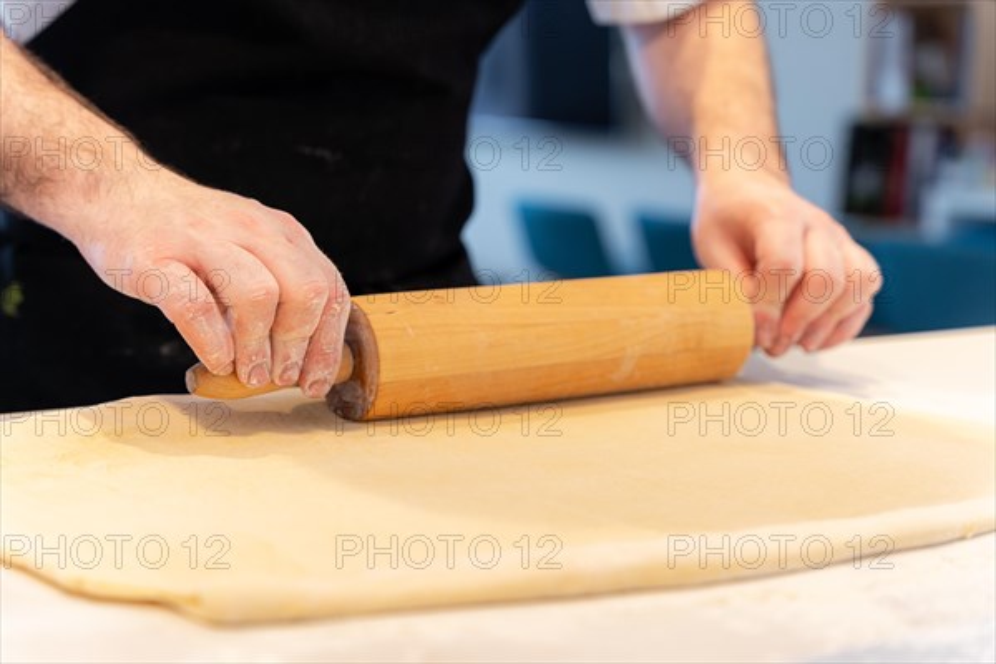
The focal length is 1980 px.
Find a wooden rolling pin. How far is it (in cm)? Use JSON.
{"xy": [527, 346], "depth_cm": 114.3}
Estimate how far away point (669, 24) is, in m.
1.538
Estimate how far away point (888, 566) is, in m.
0.962
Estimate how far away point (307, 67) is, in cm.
133.0
